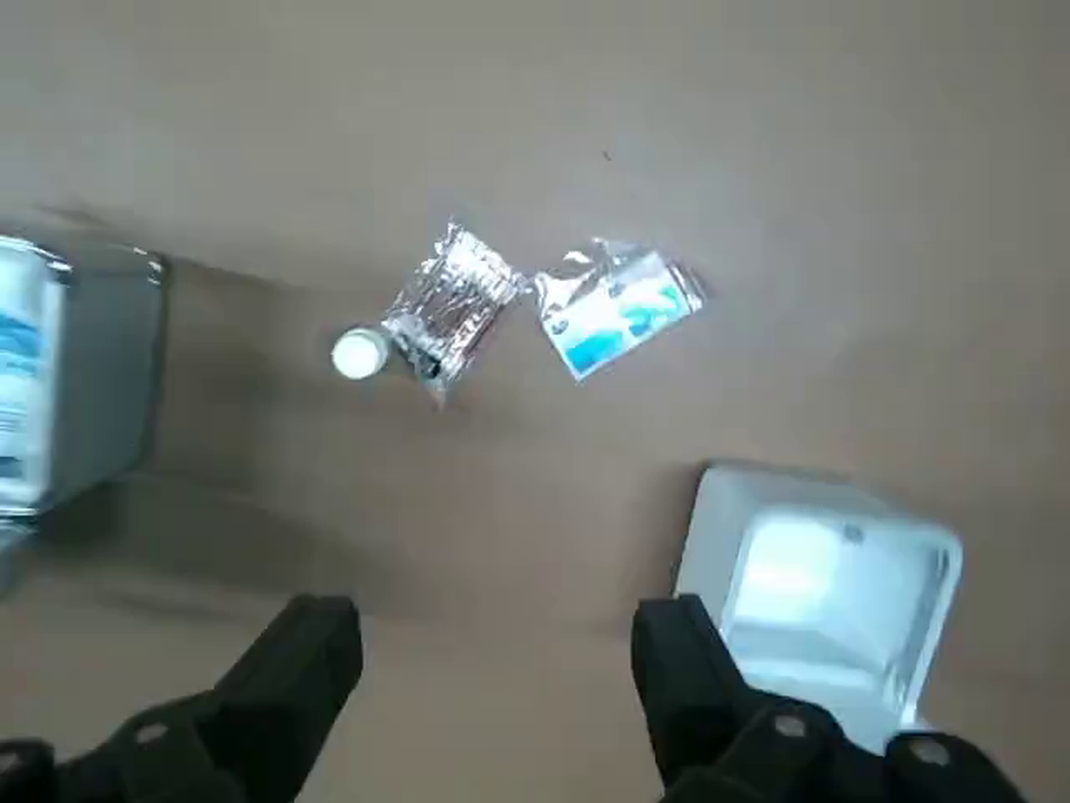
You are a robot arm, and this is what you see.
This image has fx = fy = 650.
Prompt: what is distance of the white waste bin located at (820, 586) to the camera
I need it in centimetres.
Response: 54 centimetres

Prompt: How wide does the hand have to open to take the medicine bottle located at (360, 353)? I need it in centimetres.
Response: 4 centimetres

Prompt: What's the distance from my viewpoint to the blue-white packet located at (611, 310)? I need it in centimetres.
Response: 49 centimetres

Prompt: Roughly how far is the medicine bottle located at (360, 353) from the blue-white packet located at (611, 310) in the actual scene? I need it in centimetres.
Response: 19 centimetres

